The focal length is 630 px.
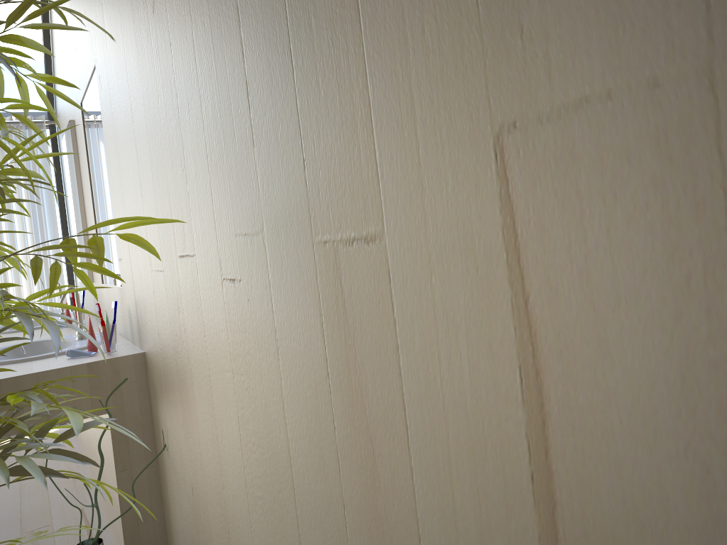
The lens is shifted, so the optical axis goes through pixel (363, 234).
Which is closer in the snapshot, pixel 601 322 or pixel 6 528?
pixel 601 322

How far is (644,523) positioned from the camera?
0.41m

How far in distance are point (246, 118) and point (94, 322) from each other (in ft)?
8.74

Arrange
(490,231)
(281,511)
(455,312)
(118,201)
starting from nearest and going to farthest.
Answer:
1. (490,231)
2. (455,312)
3. (281,511)
4. (118,201)

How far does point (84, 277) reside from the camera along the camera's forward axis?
3.21 feet

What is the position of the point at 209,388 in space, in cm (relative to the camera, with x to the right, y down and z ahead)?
(-34, 34, 139)

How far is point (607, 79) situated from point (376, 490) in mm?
544

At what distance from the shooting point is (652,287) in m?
0.39

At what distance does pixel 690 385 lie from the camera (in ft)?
1.23

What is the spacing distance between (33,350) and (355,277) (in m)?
2.41

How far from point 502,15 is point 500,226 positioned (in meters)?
0.16

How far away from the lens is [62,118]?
390cm

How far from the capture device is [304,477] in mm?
943

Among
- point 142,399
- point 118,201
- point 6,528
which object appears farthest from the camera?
point 6,528

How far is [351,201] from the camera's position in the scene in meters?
0.72

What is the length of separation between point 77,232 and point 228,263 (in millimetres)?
2820

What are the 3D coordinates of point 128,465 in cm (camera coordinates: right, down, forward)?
(-77, 76, 206)

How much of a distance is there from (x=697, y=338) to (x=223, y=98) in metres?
0.90

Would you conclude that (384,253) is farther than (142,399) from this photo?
No

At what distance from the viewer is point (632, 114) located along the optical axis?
0.39 meters

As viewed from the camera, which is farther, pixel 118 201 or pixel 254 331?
pixel 118 201

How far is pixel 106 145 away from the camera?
2370 millimetres

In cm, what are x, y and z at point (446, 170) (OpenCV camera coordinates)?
(7, -6, 56)
